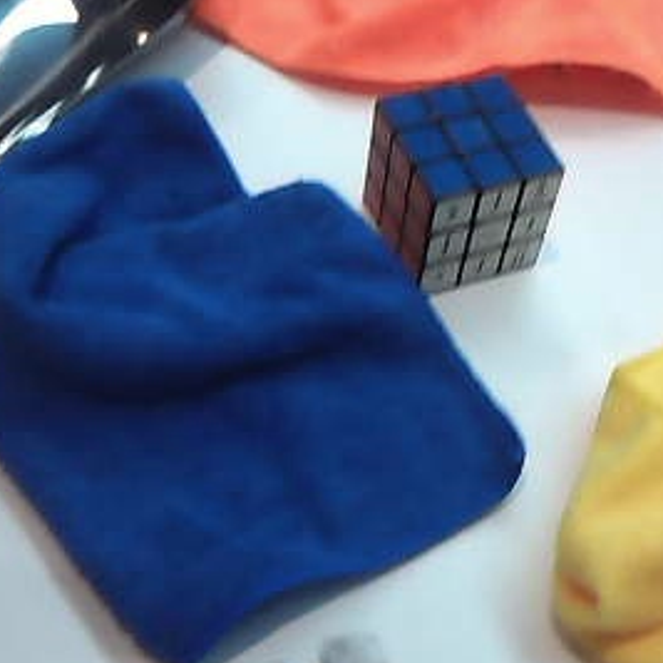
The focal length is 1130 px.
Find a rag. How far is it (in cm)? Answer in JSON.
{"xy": [217, 363], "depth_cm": 39.0}
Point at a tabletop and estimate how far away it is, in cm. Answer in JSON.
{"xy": [649, 239], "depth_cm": 49.2}
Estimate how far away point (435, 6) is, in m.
0.53
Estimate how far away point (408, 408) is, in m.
0.41
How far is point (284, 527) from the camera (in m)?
0.37
